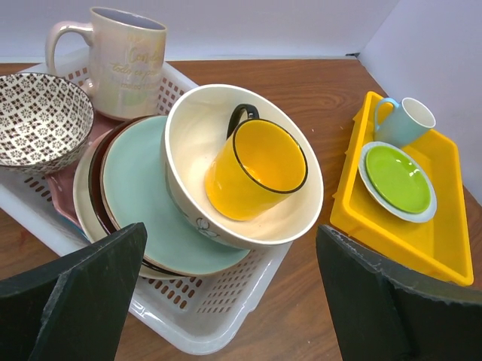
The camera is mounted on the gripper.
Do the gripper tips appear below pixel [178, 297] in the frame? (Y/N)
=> N
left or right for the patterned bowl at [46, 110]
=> left
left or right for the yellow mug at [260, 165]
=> right
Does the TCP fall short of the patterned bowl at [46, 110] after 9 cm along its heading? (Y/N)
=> Y
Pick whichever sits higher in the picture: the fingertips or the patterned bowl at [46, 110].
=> the patterned bowl at [46, 110]
